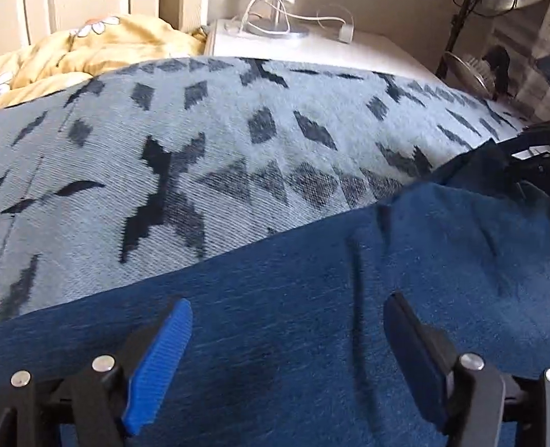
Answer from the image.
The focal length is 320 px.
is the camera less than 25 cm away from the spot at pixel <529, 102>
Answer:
No.
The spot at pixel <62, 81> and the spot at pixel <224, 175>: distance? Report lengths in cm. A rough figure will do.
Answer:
About 43 cm.
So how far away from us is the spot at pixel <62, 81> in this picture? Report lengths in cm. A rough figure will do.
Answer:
About 42 cm.
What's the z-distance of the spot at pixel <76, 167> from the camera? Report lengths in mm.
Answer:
About 228 mm.
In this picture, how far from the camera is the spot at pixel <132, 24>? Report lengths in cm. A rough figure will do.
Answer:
About 53 cm.
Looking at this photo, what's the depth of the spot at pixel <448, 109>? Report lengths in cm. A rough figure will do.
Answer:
About 42 cm.
